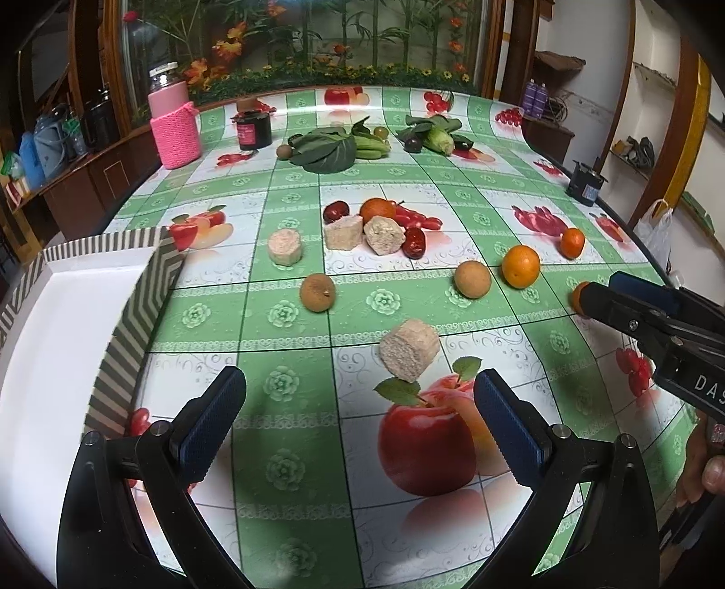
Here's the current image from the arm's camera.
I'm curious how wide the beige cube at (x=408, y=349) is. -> 1.1 in
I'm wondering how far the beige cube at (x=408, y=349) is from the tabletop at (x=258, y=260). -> I get 5.6 in.
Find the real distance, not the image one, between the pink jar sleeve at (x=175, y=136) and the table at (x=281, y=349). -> Roughly 16.1 in in a straight line.
